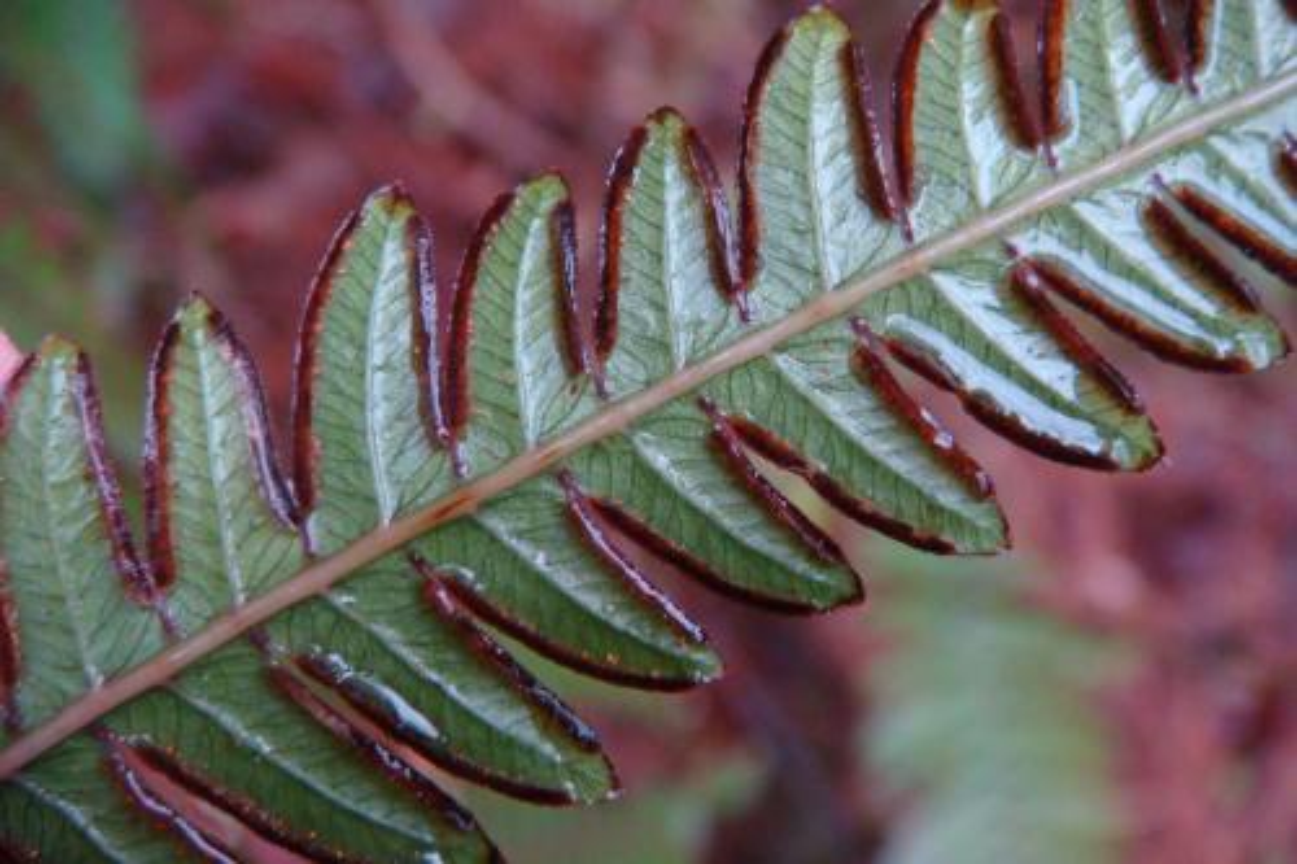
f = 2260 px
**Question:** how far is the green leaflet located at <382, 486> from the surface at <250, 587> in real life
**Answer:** 0.4 inches

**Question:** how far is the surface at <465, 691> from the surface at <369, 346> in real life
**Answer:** 0.8 inches

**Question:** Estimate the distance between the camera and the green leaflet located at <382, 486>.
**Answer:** 5.2 inches

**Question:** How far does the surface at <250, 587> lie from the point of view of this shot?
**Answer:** 5.2 inches

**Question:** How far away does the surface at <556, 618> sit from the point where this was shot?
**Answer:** 5.1 inches

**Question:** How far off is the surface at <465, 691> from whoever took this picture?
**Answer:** 5.1 inches

